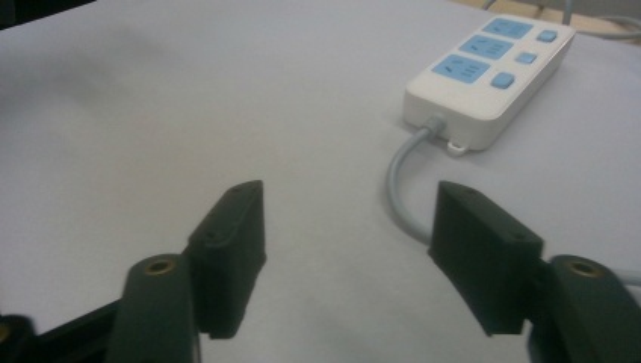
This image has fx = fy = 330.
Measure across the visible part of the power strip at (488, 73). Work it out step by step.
Real span ≈ 7.3 cm
Edges: (456, 46), (524, 105)
Span in the image = √((524 − 456)² + (105 − 46)²) = 90 px
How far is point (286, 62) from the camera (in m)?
0.334
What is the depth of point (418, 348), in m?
0.156
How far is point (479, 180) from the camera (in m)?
0.219
